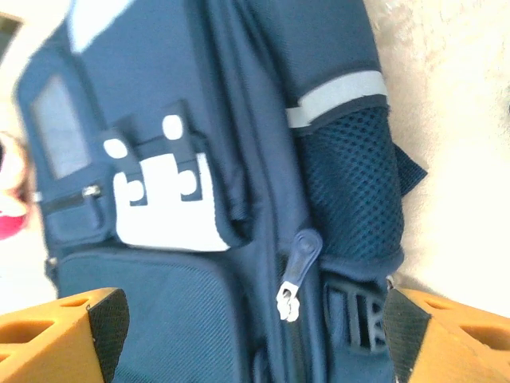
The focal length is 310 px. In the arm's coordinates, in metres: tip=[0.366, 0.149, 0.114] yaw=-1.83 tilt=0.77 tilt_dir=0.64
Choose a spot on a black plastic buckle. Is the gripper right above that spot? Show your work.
Black plastic buckle: at (363, 299)
Going straight down, the gripper lands at: (336, 262)
Gap right in the image ≈ 0.011 m
Gap up in the image ≈ -0.016 m
Image right, in the arm's axes = (cos(yaw), sin(yaw)) = (cos(-1.83), sin(-1.83)) = (-0.256, -0.967)
Image up, in the arm's axes = (-sin(yaw), cos(yaw)) = (0.967, -0.256)
Move = gap right · image right + gap up · image up = 0.011 · (-0.256, -0.967) + (-0.016) · (0.967, -0.256) = (-0.018, -0.007) m
New position = tip + move = (0.366, 0.149) + (-0.018, -0.007) = (0.348, 0.142) m
Distance to move = √((-0.018)² + (-0.007)²) = 0.019 m
Lined up (within 0.02 m)? 0.019 < 0.02, so yes
